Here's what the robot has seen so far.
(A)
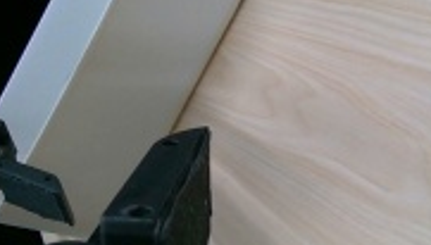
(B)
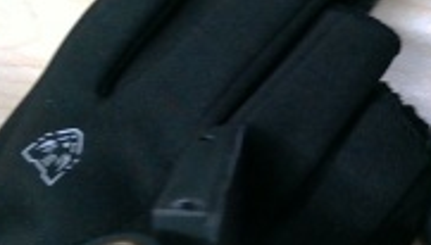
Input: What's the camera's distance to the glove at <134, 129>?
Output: Around 113 mm
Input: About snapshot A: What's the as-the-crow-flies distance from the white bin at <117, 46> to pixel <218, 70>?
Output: Around 79 mm
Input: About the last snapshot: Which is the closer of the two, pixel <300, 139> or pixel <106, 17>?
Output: Pixel <300, 139>
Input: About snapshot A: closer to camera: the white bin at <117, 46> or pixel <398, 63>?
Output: Pixel <398, 63>
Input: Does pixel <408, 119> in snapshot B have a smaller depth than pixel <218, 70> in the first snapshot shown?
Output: Yep
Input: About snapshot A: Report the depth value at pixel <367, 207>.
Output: Around 237 mm
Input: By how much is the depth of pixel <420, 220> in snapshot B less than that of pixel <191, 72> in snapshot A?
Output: 328 mm
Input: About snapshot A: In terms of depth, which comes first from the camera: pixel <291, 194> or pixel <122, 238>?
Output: Pixel <122, 238>
